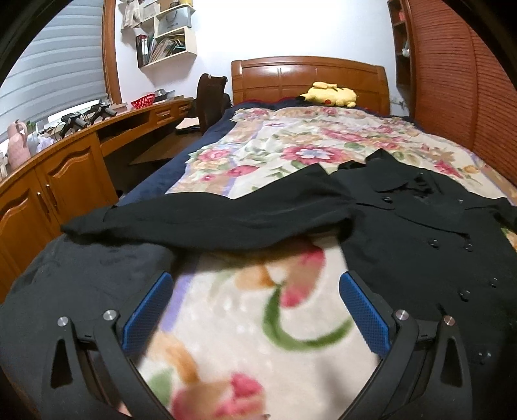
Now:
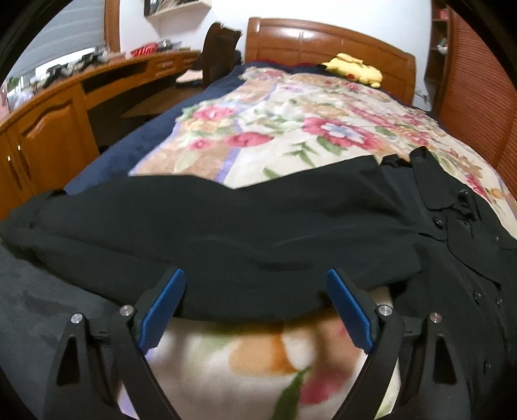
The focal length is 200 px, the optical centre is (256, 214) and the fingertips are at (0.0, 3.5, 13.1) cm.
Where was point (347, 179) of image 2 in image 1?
[298, 180]
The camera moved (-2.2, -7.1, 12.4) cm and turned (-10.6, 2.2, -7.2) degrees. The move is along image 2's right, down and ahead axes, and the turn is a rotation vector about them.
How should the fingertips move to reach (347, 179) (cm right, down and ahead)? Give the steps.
Same point in image 1: (298, 180)
Lens distortion: too large to triangulate
Depth ~ 18.3 cm
Right of the camera ~ 9.1 cm
Down from the camera ~ -3.5 cm
From the fingertips = (right, down, depth) - fingertips = (9.1, -3.5, 18.3) - (0.0, 3.5, 13.1) = (9.1, -7.0, 5.2) cm
Between the fingers? no
